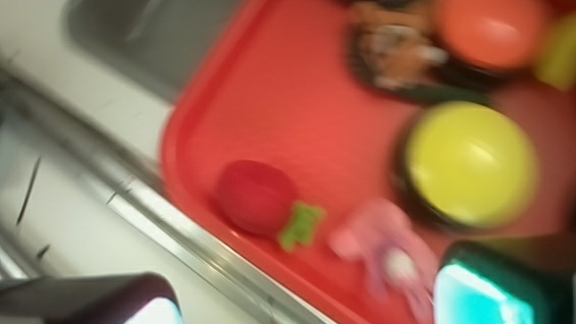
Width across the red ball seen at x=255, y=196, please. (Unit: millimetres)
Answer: 50mm
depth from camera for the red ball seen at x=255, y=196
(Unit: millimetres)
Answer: 203mm
